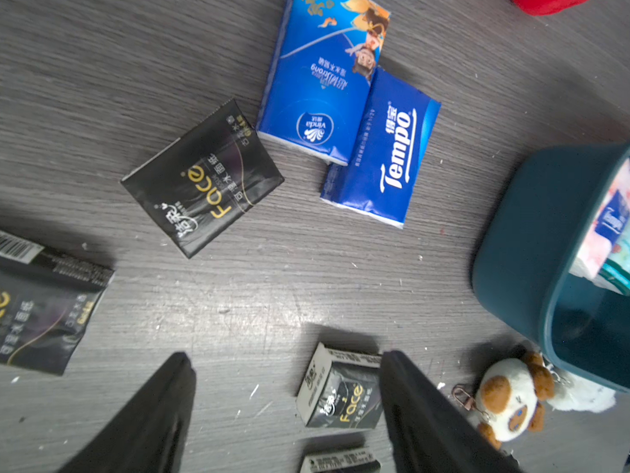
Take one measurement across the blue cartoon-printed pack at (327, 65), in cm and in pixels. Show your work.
True size ≈ 5.0 cm
Edge pixels: (275, 50), (372, 78)
Apparent size = √((372 - 275)² + (78 - 50)²) = 101 px
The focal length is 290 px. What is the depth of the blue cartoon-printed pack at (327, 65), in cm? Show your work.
Distance = focal length × true size / apparent size = 290 × 5.0 / 101 = 14.4 cm
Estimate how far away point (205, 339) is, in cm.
17.5
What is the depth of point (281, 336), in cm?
19.3
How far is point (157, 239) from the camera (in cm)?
15.4
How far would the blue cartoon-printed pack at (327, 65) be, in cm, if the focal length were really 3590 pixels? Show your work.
Distance = focal length × true size / apparent size = 3590 × 5.0 / 101 = 177.7 cm
